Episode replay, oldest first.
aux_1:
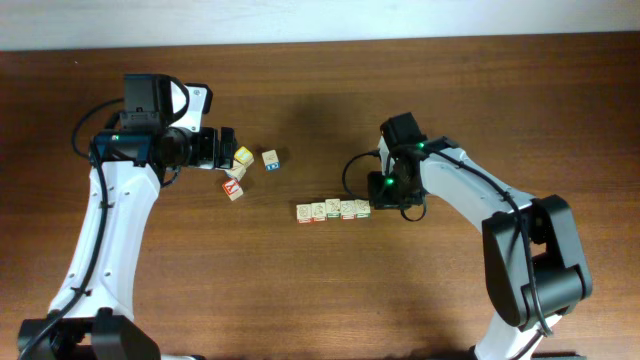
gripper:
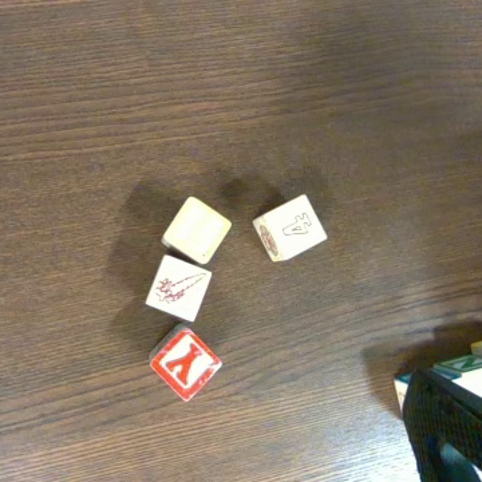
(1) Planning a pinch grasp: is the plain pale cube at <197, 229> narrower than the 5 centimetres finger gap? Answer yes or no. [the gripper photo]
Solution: yes
